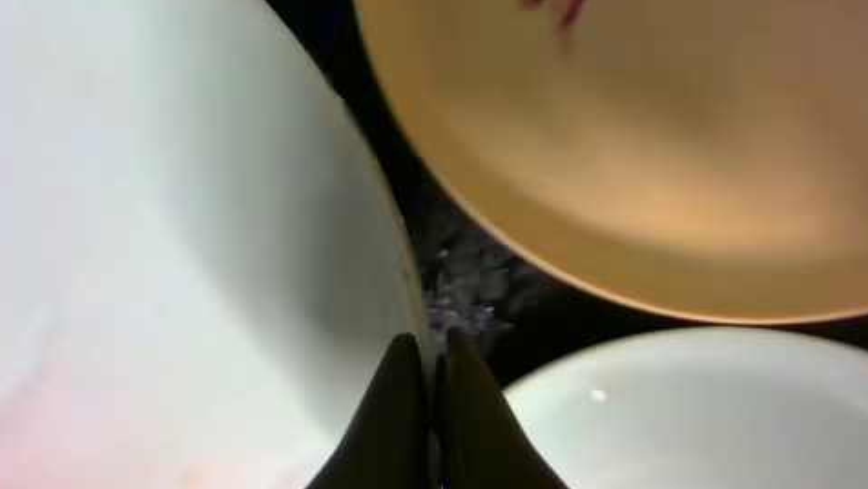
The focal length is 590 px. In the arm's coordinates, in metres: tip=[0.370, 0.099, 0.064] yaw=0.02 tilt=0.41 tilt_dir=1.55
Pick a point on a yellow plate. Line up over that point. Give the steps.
Yellow plate: at (723, 146)
Where the gripper would land: (412, 290)
Error right in the image ≈ 0.080 m
Error up in the image ≈ 0.037 m
Image right, in the arm's axes = (cos(yaw), sin(yaw)) = (cos(0.02), sin(0.02)) = (1.000, 0.020)
Image up, in the arm's axes = (-sin(yaw), cos(yaw)) = (-0.020, 1.000)
Move = error right × image right + error up × image up = 0.080 × (1.000, 0.020) + 0.037 × (-0.020, 1.000) = (0.079, 0.039) m
Target = tip + move = (0.370, 0.099) + (0.079, 0.039) = (0.449, 0.138) m
Distance to move = √(0.079² + 0.039²) = 0.088 m
Lined up before the move (within 0.02 m)? 0.088 ≥ 0.02, so no
